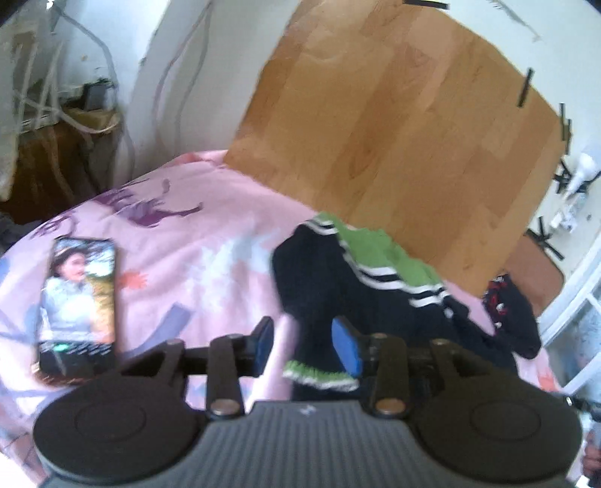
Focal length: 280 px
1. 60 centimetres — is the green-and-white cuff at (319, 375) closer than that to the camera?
yep
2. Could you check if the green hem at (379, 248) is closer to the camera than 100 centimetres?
yep
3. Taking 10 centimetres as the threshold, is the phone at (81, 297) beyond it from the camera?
yep
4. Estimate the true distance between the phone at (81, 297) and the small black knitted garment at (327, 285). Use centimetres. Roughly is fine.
approximately 26 centimetres
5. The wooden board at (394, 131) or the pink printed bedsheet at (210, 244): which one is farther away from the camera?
the wooden board
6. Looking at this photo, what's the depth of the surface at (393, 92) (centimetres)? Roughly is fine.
approximately 47 centimetres
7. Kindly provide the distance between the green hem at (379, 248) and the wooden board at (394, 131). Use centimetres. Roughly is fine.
approximately 25 centimetres
